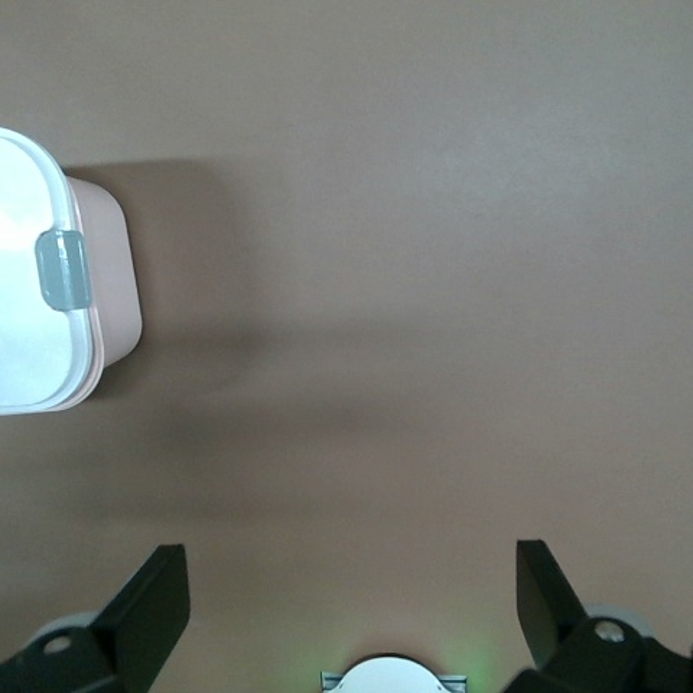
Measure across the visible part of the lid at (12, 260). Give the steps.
True size: about 24.1 cm
Opposite edges: (12, 133), (12, 412)
Size in pixels = 412 - 133 = 279 px
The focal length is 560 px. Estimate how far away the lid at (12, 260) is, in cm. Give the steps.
Distance = focal length * true size / size in pixels = 560 * 24.1 / 279 = 48.4 cm
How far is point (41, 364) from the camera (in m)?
0.49
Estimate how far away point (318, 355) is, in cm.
63.1
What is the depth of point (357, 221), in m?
0.60
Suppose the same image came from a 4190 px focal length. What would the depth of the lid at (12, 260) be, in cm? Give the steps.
Distance = focal length * true size / size in pixels = 4190 * 24.1 / 279 = 361.9 cm
